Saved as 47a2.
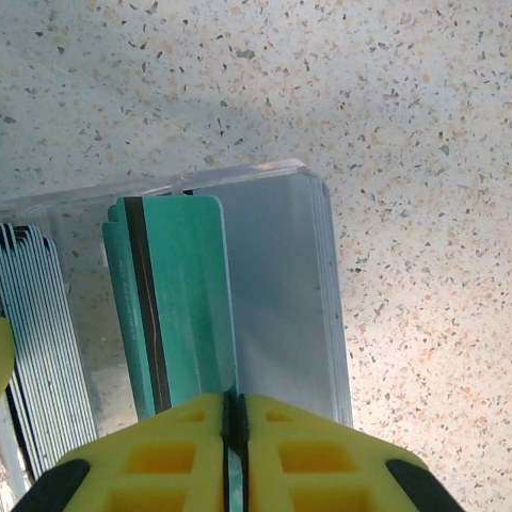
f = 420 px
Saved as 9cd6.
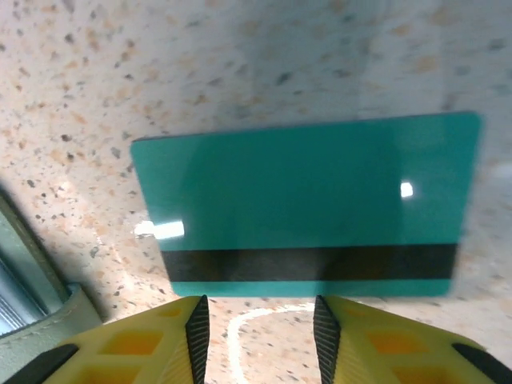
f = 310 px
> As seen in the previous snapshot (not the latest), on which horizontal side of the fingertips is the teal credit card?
Left
